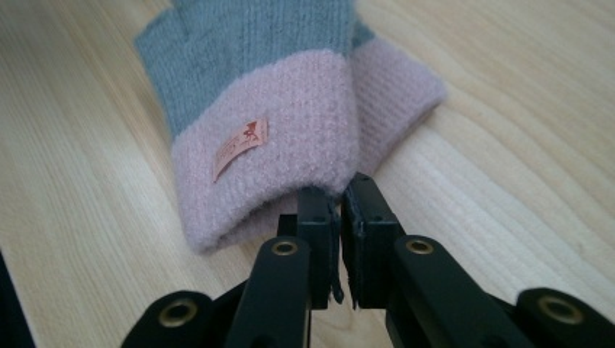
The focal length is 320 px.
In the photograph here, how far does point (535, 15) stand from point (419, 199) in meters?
0.138

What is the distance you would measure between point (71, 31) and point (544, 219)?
297mm

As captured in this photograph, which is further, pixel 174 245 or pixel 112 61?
pixel 112 61

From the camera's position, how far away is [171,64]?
16.8cm

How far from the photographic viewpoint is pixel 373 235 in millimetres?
74

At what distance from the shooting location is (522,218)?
0.147 metres

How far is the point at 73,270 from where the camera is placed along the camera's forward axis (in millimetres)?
152

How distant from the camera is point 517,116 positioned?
16.5 cm

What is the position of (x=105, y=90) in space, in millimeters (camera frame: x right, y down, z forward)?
(-121, -50, 188)

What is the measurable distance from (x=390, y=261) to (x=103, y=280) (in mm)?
143

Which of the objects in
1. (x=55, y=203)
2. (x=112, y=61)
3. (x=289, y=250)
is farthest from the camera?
(x=112, y=61)

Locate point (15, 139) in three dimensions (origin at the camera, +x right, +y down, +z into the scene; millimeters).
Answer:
(-168, -19, 180)

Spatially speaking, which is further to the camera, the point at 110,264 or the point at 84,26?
the point at 84,26

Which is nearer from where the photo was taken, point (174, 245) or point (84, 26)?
point (174, 245)

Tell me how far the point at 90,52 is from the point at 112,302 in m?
0.154

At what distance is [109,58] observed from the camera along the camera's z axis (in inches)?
7.73

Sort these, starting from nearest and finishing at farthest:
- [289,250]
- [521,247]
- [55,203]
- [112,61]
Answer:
[289,250] → [521,247] → [55,203] → [112,61]

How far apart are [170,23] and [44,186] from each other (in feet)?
0.368

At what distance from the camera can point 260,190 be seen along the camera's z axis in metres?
0.100

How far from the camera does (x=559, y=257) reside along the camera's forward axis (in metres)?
0.140

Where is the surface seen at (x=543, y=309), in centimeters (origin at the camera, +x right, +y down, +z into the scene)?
(4.1, 2.3, 5.4)

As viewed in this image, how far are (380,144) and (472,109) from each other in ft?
0.205

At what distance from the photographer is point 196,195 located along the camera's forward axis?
0.432 ft
